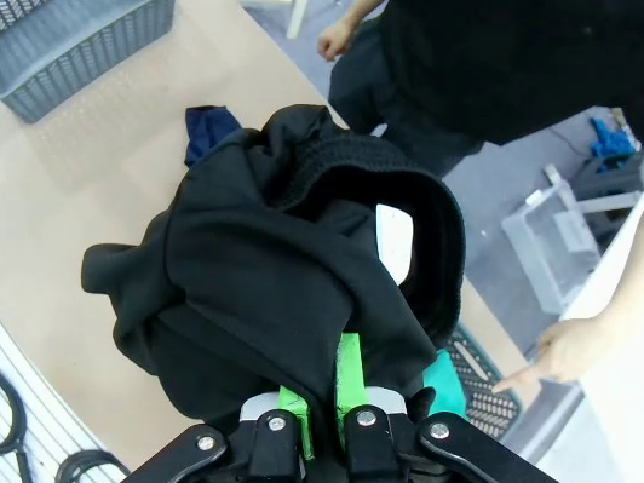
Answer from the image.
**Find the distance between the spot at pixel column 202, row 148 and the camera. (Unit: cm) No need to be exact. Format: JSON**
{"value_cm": 60}

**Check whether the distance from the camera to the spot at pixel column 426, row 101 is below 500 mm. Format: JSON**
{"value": false}

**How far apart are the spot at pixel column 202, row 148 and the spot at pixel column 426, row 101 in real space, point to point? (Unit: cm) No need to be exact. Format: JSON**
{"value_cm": 39}

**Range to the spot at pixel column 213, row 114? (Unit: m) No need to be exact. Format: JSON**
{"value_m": 0.61}

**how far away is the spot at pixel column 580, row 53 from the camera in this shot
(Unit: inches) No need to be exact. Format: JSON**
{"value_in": 17}

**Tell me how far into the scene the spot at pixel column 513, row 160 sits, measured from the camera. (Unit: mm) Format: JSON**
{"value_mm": 1891}

